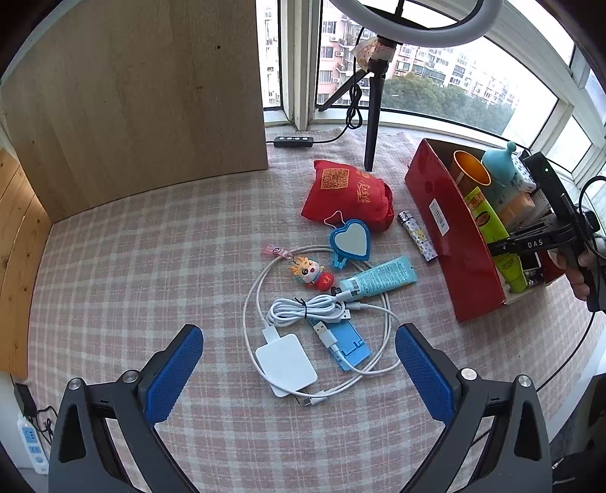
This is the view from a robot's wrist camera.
Suppose the camera sits at the origin with axes x right, y up, z backward. Where, in centimetres, is the tube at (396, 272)?
Answer: 11.9, -1.9, -26.7
